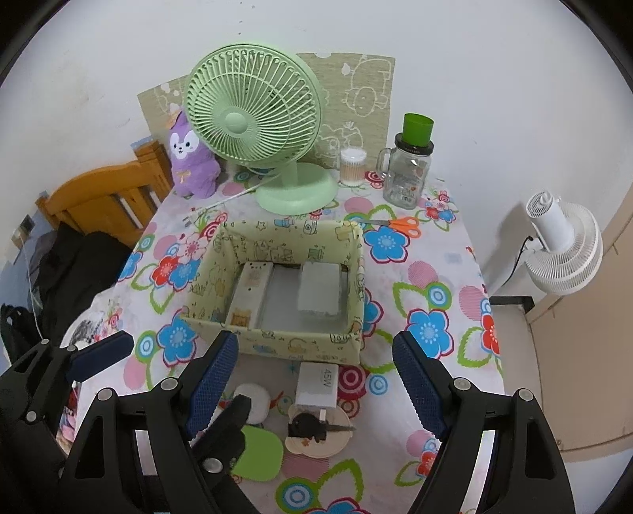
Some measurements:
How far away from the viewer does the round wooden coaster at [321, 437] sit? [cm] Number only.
24.0
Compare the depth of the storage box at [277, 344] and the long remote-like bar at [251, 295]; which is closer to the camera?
storage box
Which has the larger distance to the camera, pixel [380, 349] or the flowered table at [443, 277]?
flowered table at [443, 277]
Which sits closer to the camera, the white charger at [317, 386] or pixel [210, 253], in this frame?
white charger at [317, 386]
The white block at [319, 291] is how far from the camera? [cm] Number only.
32.5
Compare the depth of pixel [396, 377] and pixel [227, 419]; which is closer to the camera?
pixel [227, 419]
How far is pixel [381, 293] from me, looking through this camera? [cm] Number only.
36.0
